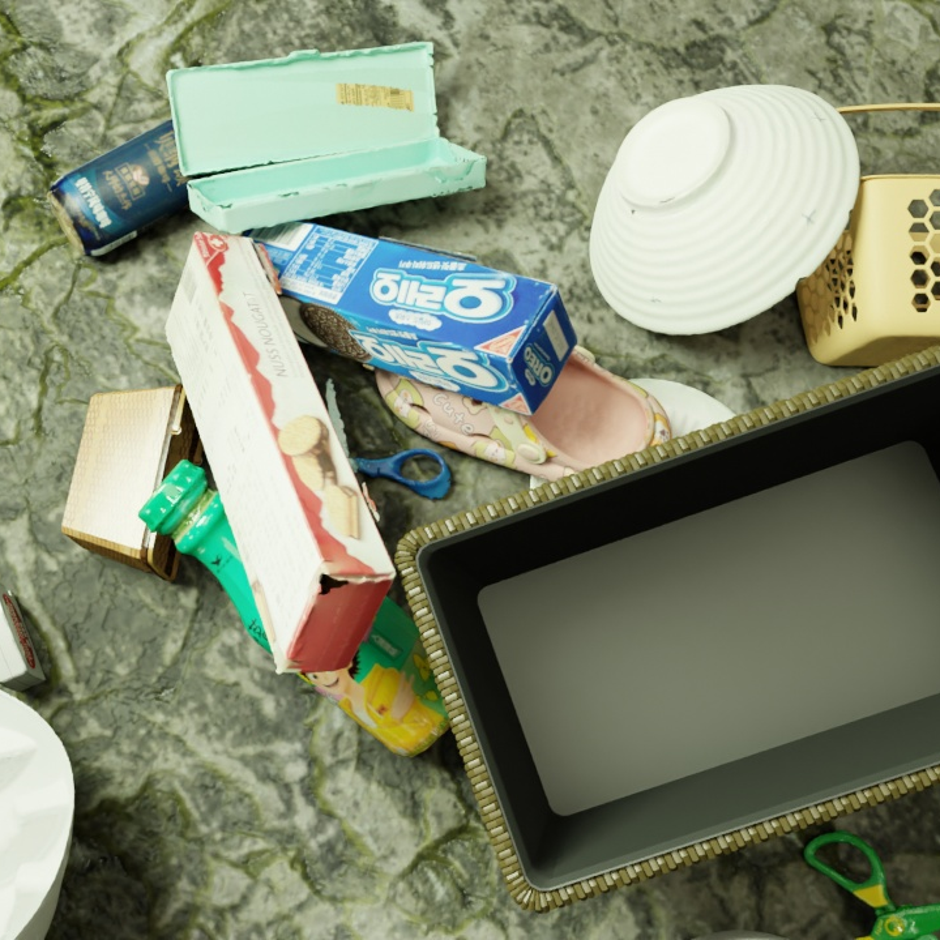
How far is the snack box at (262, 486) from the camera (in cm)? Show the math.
Edge pixels: (200, 233), (348, 667)
Actual span ≈ 24.7 cm
Span in pixels = sqrt((348 - 200)^2 + (667 - 233)^2) = 459 px
Focal length ≈ 1200 px
Distance = focal length * actual span / span in pixels = 1200 * 24.7 / 459 = 64.6 cm
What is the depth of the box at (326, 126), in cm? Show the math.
Edge pixels: (189, 206), (485, 158)
Actual span ≈ 19.1 cm
Span in pixels = sqrt((485 - 189)^2 + (206 - 158)^2) = 300 px
Distance = focal length * actual span / span in pixels = 1200 * 19.1 / 300 = 76.4 cm
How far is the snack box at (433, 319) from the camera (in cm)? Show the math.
Edge pixels: (251, 238), (576, 338)
Actual span ≈ 20.3 cm
Span in pixels = sqrt((576 - 251)^2 + (338 - 238)^2) = 340 px
Distance = focal length * actual span / span in pixels = 1200 * 20.3 / 340 = 71.6 cm
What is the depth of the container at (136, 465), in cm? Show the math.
Edge pixels: (178, 384), (138, 569)
Actual span ≈ 11.6 cm
Span in pixels = sqrt((178 - 138)^2 + (569 - 384)^2) = 189 px
Distance = focal length * actual span / span in pixels = 1200 * 11.6 / 189 = 73.7 cm
